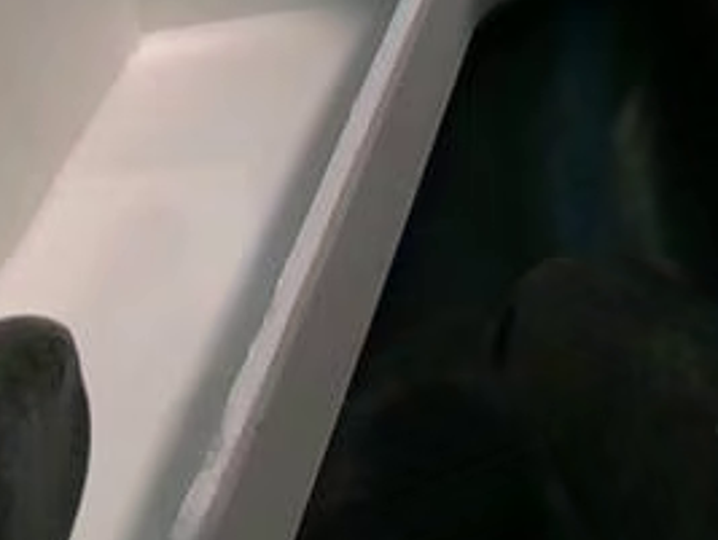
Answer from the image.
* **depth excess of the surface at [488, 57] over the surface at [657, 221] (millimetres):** 24
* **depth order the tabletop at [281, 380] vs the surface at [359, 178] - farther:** surface at [359, 178]
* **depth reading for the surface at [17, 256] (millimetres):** 161
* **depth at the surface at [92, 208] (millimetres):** 168
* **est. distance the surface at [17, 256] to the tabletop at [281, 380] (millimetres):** 69
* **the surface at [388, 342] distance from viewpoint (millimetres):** 144
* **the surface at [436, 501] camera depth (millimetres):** 128
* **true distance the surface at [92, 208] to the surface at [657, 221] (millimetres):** 83
